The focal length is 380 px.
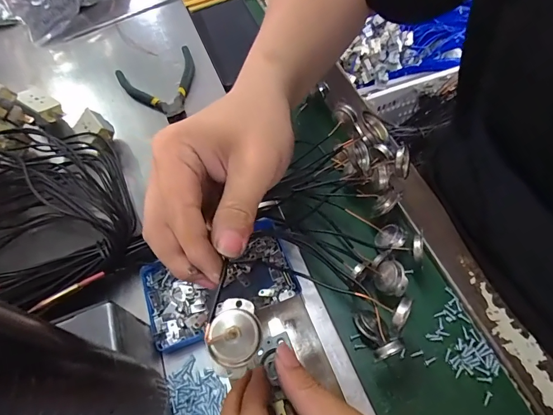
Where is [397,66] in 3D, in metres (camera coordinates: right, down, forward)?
(0.345, -0.405, 1.083)

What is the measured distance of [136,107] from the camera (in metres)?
0.42

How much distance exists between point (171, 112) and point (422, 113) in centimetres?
89.1

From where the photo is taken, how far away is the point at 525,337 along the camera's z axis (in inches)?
11.14

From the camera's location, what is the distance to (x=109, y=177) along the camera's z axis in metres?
0.32

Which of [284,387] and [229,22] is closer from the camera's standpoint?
[284,387]

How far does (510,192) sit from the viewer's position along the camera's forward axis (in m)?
0.30

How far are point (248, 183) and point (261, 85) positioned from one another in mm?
76

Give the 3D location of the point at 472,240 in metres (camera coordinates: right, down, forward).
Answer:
(0.169, 0.029, 0.326)

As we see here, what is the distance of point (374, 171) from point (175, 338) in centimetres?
20.3

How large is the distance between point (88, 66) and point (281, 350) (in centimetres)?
73.1

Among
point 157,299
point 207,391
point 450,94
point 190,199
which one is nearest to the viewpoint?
point 190,199

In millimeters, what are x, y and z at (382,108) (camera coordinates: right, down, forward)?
(314, -293, 1123)

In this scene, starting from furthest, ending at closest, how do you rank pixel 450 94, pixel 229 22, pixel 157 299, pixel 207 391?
pixel 450 94, pixel 229 22, pixel 157 299, pixel 207 391

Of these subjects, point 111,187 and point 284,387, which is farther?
point 111,187

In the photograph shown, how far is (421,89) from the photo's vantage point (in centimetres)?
108.7

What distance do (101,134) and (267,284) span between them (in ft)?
0.72

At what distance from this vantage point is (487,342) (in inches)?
11.19

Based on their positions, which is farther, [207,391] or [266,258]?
[266,258]

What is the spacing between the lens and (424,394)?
272 millimetres

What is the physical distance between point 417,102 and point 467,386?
1.01 m

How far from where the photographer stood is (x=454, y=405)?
0.27 metres

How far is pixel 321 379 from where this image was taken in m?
0.24
